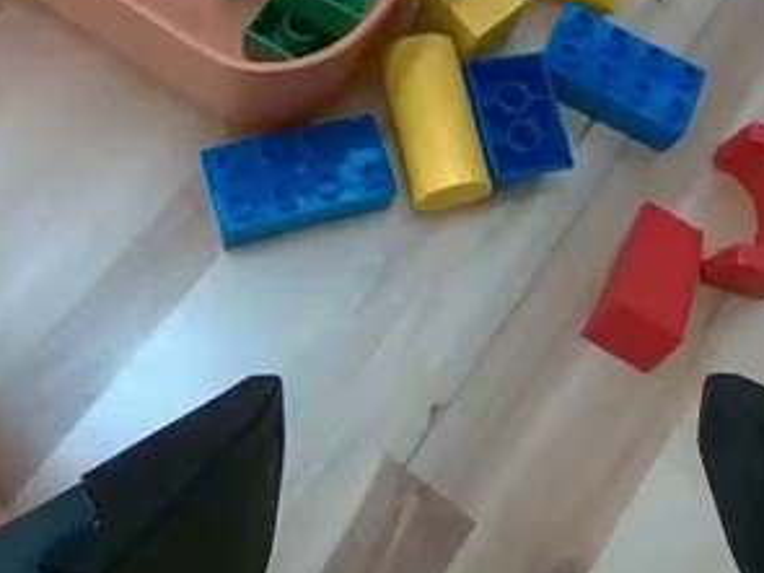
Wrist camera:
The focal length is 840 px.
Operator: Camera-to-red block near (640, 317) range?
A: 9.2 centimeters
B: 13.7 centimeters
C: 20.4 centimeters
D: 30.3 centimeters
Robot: D
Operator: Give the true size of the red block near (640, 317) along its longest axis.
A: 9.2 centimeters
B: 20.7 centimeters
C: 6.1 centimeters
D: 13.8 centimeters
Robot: C
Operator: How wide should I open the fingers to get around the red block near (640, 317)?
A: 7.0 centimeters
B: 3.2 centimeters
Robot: B
